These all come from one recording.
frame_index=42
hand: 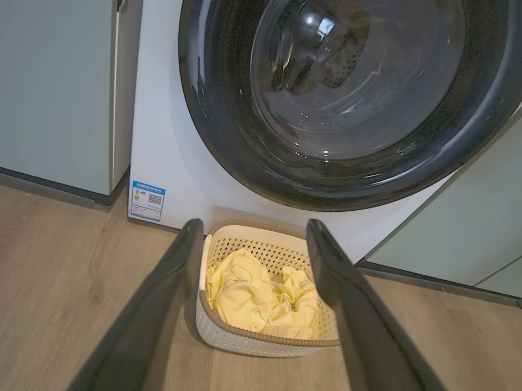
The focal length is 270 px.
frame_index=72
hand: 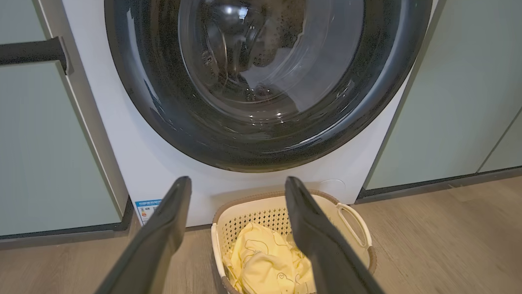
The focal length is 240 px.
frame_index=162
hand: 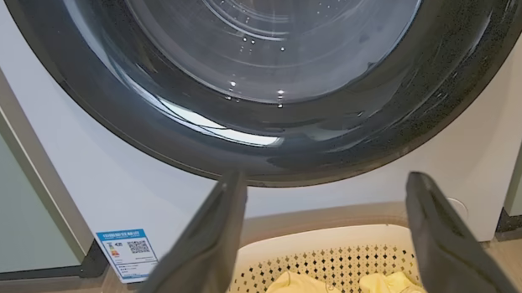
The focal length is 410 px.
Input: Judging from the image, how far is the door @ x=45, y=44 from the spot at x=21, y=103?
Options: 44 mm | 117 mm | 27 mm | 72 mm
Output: 117 mm
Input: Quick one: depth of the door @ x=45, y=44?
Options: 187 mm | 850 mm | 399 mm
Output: 399 mm
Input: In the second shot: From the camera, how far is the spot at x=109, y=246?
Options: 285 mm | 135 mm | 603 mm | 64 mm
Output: 603 mm
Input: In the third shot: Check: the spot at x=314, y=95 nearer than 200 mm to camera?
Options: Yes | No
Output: No
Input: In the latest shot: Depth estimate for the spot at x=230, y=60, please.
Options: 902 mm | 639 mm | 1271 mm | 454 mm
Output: 454 mm
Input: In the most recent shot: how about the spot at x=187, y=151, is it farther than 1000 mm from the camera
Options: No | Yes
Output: No
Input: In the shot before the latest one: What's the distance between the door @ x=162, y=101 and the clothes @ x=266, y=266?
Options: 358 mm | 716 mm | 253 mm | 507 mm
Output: 358 mm
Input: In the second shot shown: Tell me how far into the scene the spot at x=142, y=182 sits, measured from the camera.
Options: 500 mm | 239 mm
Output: 500 mm
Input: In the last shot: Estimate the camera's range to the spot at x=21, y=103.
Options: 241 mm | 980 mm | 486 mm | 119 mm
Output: 486 mm
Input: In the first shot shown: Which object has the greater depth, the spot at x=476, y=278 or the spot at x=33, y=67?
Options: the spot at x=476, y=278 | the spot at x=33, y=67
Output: the spot at x=476, y=278
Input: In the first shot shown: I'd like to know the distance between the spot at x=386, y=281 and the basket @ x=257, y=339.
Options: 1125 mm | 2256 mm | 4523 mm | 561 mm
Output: 561 mm
